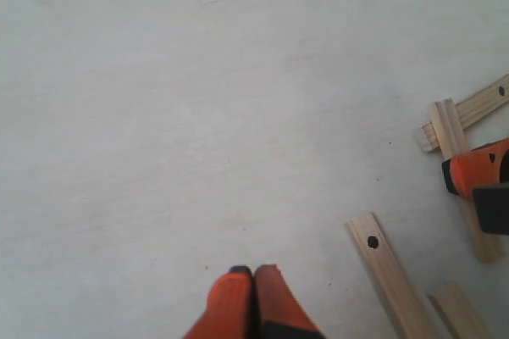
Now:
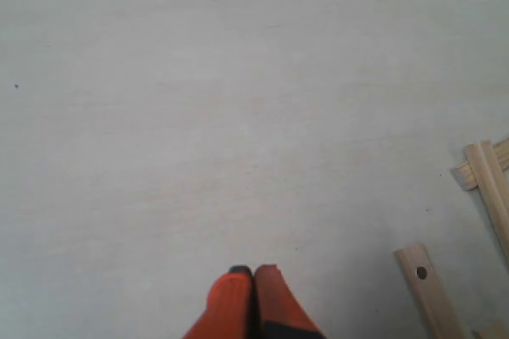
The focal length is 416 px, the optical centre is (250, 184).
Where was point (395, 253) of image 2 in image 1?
[345, 225]
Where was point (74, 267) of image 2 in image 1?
[9, 268]
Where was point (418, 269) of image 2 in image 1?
[369, 238]
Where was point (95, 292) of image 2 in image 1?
[32, 292]
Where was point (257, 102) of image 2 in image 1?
[196, 84]
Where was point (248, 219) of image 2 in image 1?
[193, 203]
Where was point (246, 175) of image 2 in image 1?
[188, 160]
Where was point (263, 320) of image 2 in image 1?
on the gripper
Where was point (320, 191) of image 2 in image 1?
[267, 170]
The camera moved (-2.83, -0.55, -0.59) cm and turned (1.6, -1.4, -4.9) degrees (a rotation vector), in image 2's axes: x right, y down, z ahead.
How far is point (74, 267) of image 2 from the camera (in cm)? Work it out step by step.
In image 1: (9, 268)
Lens distortion: small
With the camera's turn undone = (9, 268) rotated by (-1.6, 1.4, 4.9) degrees = (14, 259)
Disparity in x = 14 − 74 = -60 px
Pixels from centre = 14 − 250 = -236 px
Depth = (focal length × move right − pixels from centre × move ahead) / disparity = (416 × (-2.83) − (-236) × (-0.59)) / (-60) = (-1177.28 − 139.24) / (-60) = -1316.52 / (-60) = 21.9 cm
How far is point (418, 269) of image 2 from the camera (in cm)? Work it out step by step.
In image 1: (369, 238)
Lens distortion: small
With the camera's turn undone = (369, 238) rotated by (-1.6, 1.4, 4.9) degrees = (375, 261)
Disparity in x = 375 − 418 = -43 px
Pixels from centre = 375 − 250 = 125 px
Depth = (focal length × move right − pixels from centre × move ahead) / disparity = (416 × (-2.83) − 125 × (-0.59)) / (-43) = (-1177.28 − (-73.75)) / (-43) = -1103.53 / (-43) = 25.7 cm
